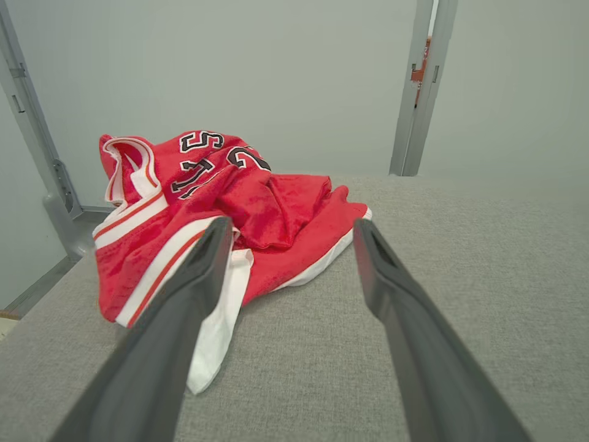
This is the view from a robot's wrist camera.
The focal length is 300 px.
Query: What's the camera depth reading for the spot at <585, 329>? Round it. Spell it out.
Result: twenty-three centimetres
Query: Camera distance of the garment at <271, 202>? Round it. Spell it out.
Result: thirty centimetres
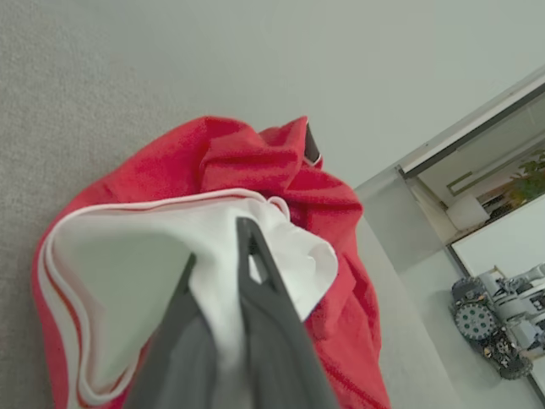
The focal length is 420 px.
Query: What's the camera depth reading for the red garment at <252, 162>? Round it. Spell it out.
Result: twenty-two centimetres
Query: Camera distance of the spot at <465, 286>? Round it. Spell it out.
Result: two hundred ninety-six centimetres
